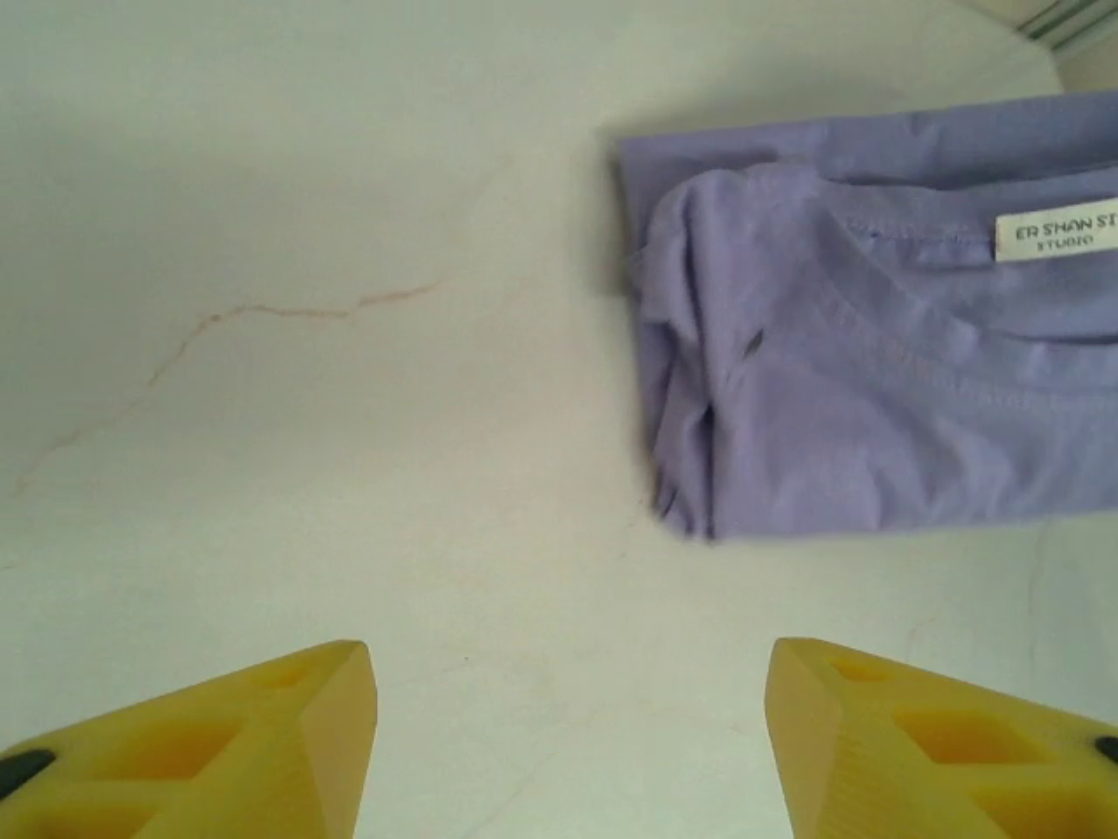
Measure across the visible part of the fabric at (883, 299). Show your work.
Real span ≈ 16.1 cm
Endpoints: (868, 117), (903, 528)
Apparent span = sqrt((903 - 868)^2 + (528 - 117)^2) = 412 px
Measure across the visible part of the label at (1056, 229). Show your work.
Real span ≈ 1.7 cm
Endpoints: (1053, 208), (1061, 256)
Apparent span = sqrt((1061 - 1053)^2 + (256 - 208)^2) = 49 px
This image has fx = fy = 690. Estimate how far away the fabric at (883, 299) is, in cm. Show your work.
Depth = focal length * real span / apparent span = 690 * 16.1 / 412 = 27.0 cm
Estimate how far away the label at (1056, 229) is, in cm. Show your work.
Depth = focal length * real span / apparent span = 690 * 1.7 / 49 = 23.9 cm
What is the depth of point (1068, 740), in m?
0.06
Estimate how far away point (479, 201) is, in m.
0.25
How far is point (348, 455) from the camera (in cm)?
20.5
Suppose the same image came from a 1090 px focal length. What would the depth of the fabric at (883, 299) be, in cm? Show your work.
Depth = focal length * real span / apparent span = 1090 * 16.1 / 412 = 42.6 cm
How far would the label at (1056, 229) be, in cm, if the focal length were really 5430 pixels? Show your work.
Depth = focal length * real span / apparent span = 5430 * 1.7 / 49 = 188.4 cm
